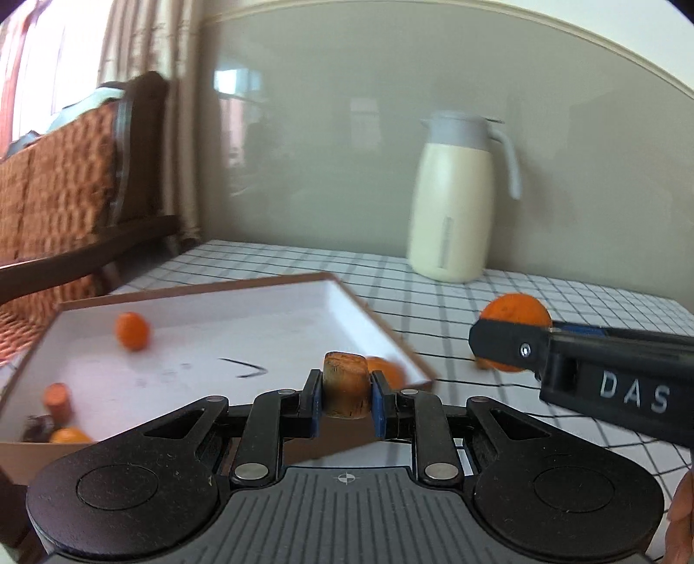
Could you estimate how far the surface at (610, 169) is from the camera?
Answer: 47.3 cm
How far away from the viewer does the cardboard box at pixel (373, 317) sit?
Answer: 30.0 cm
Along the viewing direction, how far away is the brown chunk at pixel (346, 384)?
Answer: 13.0 cm
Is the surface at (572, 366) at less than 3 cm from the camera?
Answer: no
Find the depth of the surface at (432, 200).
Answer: 46.9 cm
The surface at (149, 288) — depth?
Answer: 42.6 cm
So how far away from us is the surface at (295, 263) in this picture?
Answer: 55.1 cm
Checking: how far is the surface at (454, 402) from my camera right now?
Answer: 25.3 cm
